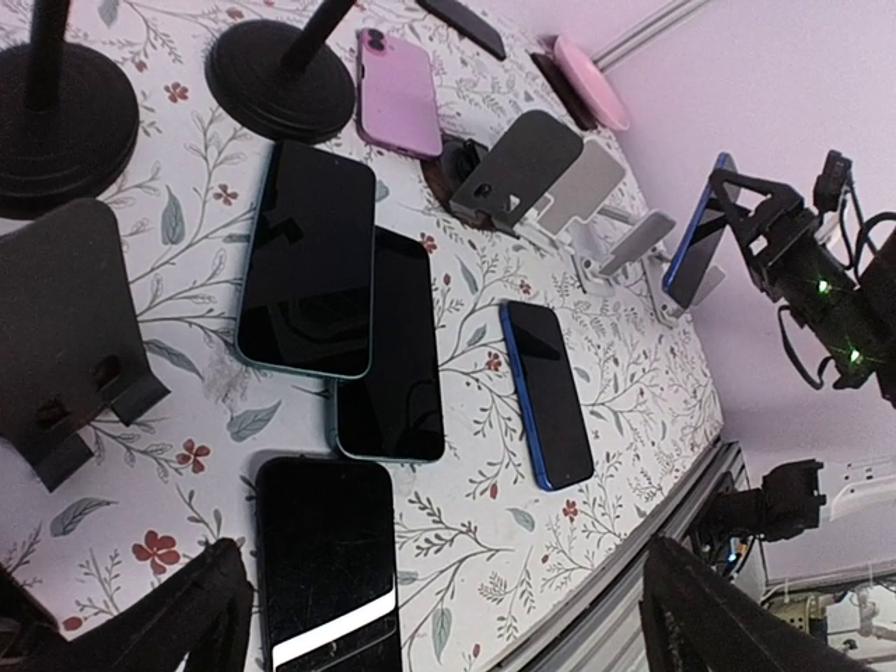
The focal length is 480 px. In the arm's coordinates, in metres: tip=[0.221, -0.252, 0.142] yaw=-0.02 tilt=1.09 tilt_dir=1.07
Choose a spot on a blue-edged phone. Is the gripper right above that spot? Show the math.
Blue-edged phone: pixel (539, 363)
Going straight down, the gripper lands at: (242, 548)
Gap right in the image ≈ 0.206 m
Gap up in the image ≈ 0.142 m
Image right, in the arm's axes = (cos(yaw), sin(yaw)) = (cos(-0.02), sin(-0.02)) = (1.000, -0.020)
Image up, in the arm's axes = (-sin(yaw), cos(yaw)) = (0.020, 1.000)
Move = gap right * image right + gap up * image up = 0.206 * (1.000, -0.020) + 0.142 * (0.020, 1.000) = (0.209, 0.138) m
Goal = tip + move = (0.221, -0.252) + (0.209, 0.138) = (0.430, -0.114) m
Distance to move = sqrt(0.209^2 + 0.138^2) = 0.250 m
Lined up (within 0.02 m)? 0.250 >= 0.02, so no
